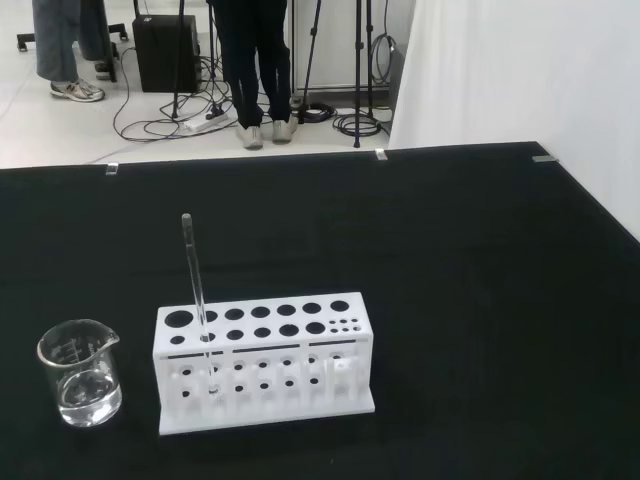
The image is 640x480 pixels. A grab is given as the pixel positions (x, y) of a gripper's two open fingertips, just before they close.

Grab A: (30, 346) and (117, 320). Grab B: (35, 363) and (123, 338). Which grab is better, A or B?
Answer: B

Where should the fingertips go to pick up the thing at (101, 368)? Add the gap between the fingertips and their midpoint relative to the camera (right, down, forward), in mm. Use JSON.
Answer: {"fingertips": [[35, 374], [127, 345]], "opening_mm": 90, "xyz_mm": [-246, 122, 630]}

